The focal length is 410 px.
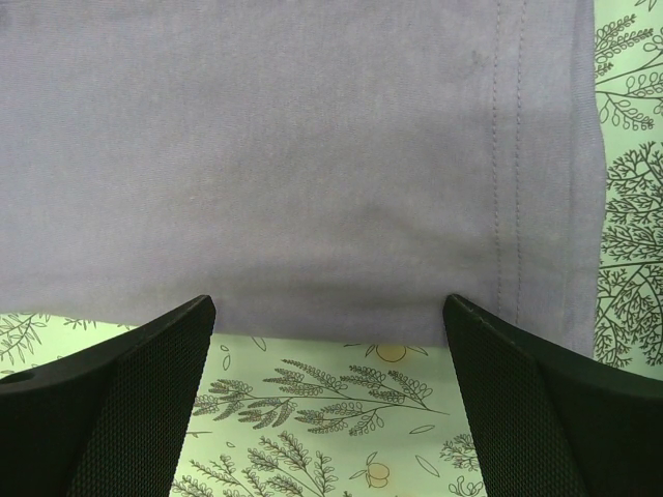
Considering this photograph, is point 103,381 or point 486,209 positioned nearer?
point 103,381

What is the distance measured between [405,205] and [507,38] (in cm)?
6.1

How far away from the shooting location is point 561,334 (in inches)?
5.86

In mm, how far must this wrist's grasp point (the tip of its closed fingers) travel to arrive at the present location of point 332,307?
12

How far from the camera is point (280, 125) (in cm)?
14.6

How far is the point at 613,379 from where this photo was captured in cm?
7.5

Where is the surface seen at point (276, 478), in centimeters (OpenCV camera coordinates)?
(-2.6, 10.6, 18.9)

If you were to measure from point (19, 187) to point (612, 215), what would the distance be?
23.0 cm

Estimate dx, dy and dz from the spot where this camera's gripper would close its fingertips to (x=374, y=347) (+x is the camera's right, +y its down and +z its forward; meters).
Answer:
(0.018, 0.019, 0.014)

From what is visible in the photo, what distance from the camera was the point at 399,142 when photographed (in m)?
0.141

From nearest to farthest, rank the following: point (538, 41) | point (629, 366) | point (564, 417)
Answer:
1. point (564, 417)
2. point (538, 41)
3. point (629, 366)

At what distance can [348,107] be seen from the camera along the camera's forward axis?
0.461 feet

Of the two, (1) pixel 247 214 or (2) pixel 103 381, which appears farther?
(1) pixel 247 214

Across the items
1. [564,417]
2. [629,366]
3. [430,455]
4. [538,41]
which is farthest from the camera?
[430,455]

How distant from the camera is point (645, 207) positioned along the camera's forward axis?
134 millimetres

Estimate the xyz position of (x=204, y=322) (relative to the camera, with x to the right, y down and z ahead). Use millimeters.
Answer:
(-43, 23, 137)

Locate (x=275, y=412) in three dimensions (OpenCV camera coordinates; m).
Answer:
(-0.025, 0.070, 0.179)

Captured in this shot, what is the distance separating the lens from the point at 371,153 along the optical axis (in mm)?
143

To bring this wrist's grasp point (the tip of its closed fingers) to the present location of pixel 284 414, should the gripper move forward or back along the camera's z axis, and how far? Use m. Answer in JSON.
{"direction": "forward", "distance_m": 0.029}

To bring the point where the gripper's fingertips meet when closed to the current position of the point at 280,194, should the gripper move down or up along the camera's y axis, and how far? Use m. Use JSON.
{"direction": "up", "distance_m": 0.041}

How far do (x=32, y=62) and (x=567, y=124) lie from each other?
195 millimetres

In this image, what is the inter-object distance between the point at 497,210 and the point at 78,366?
0.428 feet

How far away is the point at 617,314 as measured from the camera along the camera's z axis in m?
0.144

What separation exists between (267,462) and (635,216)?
17.8 cm

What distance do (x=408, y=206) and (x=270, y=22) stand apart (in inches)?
3.11

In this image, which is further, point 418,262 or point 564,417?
point 418,262

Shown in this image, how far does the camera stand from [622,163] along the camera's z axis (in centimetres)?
13.1
